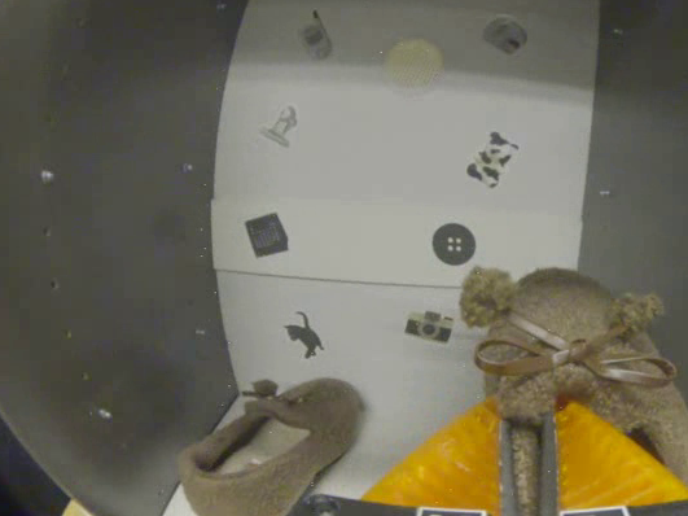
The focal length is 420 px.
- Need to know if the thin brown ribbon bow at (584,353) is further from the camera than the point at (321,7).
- nope
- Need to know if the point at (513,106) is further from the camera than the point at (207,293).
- nope
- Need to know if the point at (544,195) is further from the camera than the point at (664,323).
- yep
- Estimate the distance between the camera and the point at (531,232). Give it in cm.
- 33.9 cm
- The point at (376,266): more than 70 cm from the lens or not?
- nope
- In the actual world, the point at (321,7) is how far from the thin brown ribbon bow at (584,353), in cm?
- 39.5 cm
